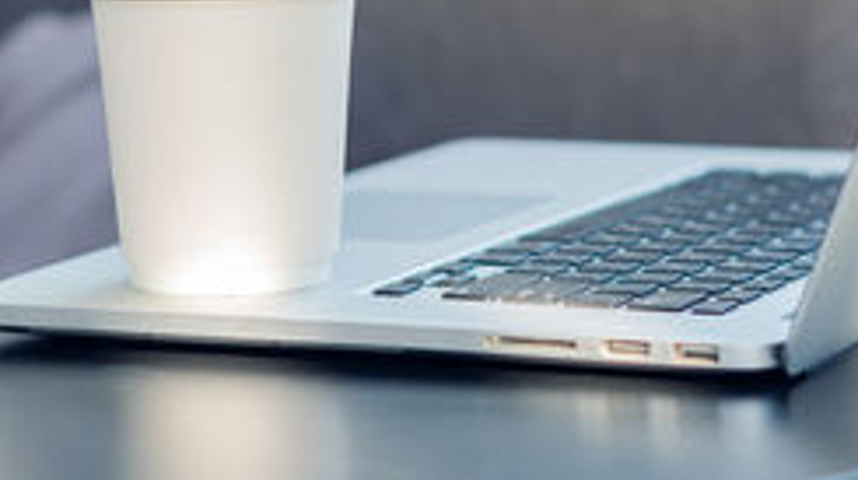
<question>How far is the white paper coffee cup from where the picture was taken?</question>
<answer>1052 mm.</answer>
